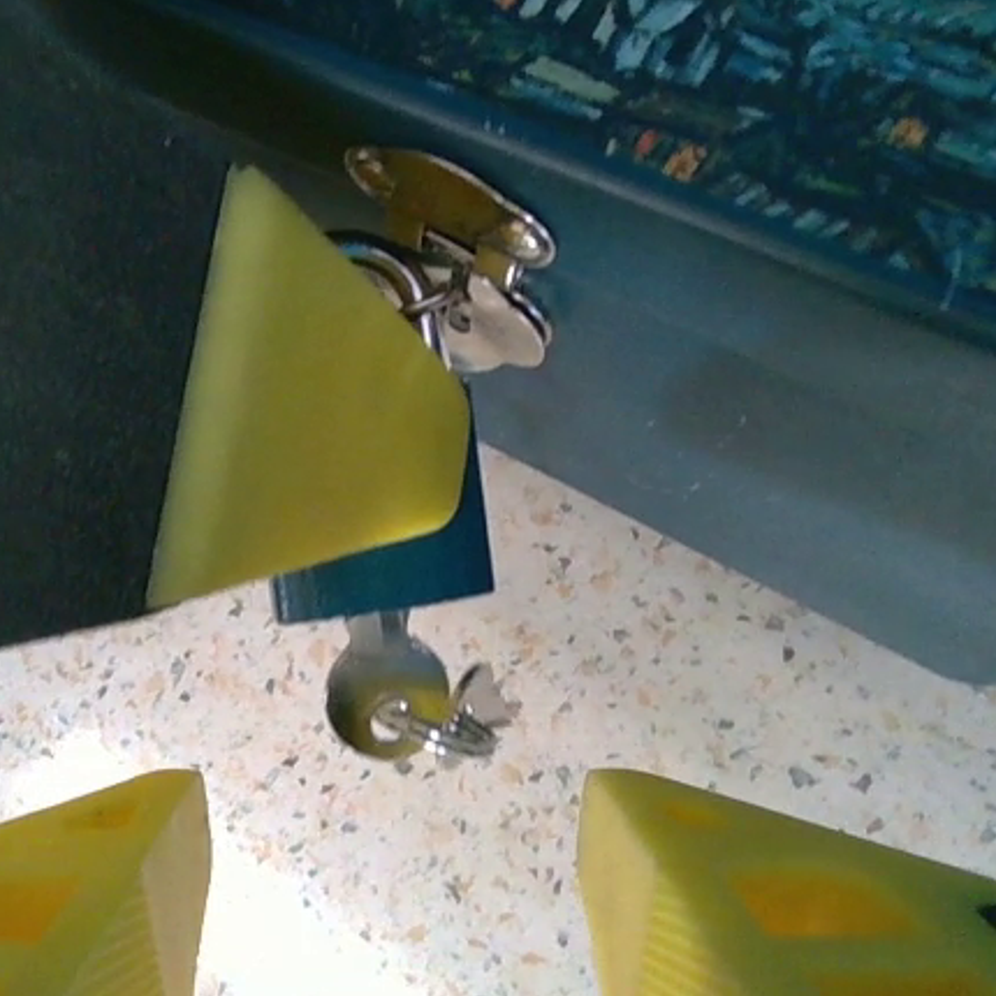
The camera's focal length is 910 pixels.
(1) Am I, at my fingertips, closer than 3 centimetres to the pale metal hasp seen at x=445, y=195? Return a boolean.
Solution: False
(2) Using the camera on the wrist, should the hand be nudged up or down to point right at the padlock seen at x=381, y=577?
Solution: Up
(3) Find the offset of the key seen at x=381, y=696 from the fingertip point, expressed in the gripper frame.
Solution: Left 0.1 centimetres / up 0.7 centimetres / forward 1.0 centimetres
(4) What is the remaining forward travel for the fingers to reach the padlock seen at x=381, y=577?
Solution: 1.4 centimetres
